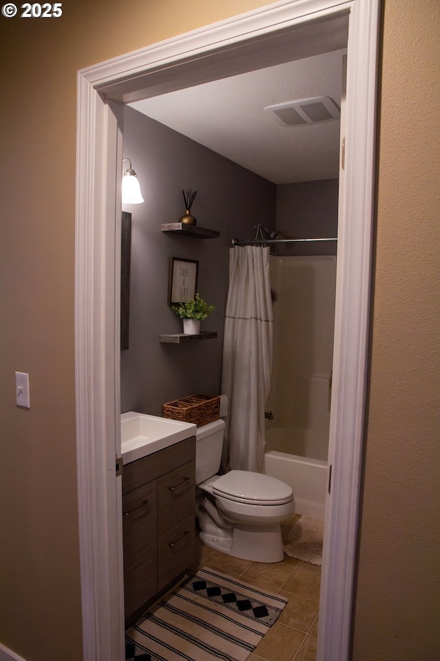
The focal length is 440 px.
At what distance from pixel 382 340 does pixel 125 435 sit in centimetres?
163

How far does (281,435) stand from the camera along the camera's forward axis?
12.9ft

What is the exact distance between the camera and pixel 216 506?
2.77m

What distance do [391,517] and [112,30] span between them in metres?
1.42

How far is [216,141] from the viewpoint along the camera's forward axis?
2807 millimetres

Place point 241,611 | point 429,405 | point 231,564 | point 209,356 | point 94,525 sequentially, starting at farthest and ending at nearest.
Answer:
point 209,356, point 231,564, point 241,611, point 94,525, point 429,405

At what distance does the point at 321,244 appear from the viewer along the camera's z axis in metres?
3.85

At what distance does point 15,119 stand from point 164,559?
78.0 inches

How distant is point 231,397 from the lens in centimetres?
324

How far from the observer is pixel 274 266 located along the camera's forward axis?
390 cm

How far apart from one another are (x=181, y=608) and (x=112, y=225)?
1.89m

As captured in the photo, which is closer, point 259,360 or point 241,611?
point 241,611

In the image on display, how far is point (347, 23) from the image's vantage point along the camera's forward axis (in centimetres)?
91

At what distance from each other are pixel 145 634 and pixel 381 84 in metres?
2.28

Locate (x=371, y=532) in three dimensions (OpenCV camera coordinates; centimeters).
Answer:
(31, 42, 92)

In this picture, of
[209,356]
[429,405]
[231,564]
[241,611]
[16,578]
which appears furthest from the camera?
[209,356]

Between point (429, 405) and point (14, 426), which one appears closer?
point (429, 405)

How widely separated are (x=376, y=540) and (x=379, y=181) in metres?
0.73

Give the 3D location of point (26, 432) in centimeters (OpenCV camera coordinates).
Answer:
(-67, 35, 154)

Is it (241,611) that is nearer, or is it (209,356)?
(241,611)

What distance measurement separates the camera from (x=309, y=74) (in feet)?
6.33

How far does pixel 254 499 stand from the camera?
248cm

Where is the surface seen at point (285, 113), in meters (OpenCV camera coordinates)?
(0.35, -1.14, 2.33)
